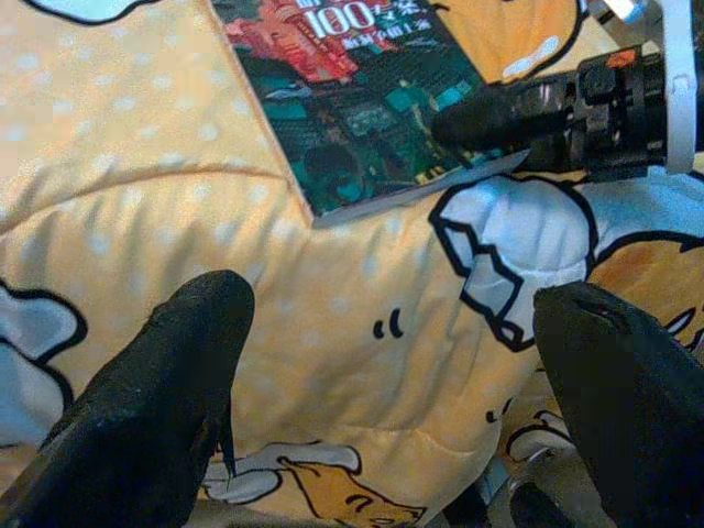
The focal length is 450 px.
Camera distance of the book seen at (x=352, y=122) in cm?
25.6

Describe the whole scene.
Two dark gripper fingers reach in from the lower corners over a yellow-orange quilted fabric printed with cartoon shapes. A book with a dark green and red cover lies near the top, and a black mechanical device with a dark tip reaches over it from the right.

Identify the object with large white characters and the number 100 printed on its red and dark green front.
It is a paperback book.

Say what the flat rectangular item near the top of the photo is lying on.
It is lying on a padded, cartoon-patterned quilt.

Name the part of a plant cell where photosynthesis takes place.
The chloroplast

